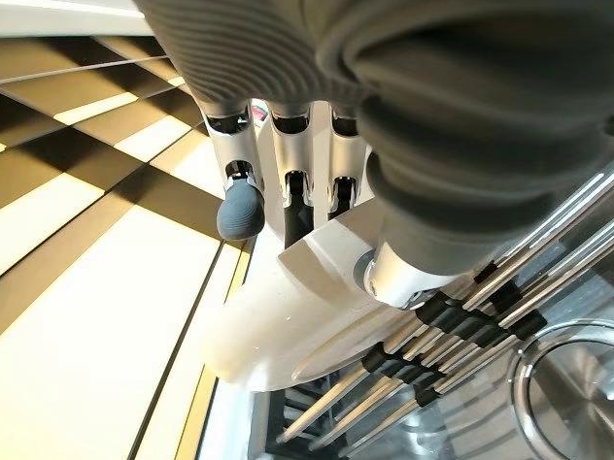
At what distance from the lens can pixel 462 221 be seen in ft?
0.199

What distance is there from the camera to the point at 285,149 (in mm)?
160

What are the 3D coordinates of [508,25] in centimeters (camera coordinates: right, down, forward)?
(2.8, -2.8, 4.3)

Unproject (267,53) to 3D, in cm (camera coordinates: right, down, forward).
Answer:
(-0.9, -4.1, 7.6)

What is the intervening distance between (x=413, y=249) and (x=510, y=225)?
23mm

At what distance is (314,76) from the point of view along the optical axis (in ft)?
0.272

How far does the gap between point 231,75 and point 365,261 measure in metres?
0.075

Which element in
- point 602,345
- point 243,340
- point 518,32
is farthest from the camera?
point 602,345

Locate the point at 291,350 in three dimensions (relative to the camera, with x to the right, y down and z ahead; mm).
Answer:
(-7, 57, 142)

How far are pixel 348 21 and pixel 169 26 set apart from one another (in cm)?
4.5

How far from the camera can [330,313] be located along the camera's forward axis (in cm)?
12.7

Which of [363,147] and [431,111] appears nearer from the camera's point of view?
[431,111]

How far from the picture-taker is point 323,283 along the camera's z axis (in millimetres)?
122

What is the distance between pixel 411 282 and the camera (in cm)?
9.0

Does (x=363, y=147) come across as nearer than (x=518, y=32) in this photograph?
No

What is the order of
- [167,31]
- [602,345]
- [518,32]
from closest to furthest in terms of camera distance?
[518,32] < [167,31] < [602,345]

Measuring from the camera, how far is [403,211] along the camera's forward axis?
0.215 feet

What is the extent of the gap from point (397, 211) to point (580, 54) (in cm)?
3.6

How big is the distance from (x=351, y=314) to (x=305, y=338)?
24 mm

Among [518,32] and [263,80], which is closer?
[518,32]

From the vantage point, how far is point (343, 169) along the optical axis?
0.516 feet

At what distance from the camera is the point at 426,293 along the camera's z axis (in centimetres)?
9.4
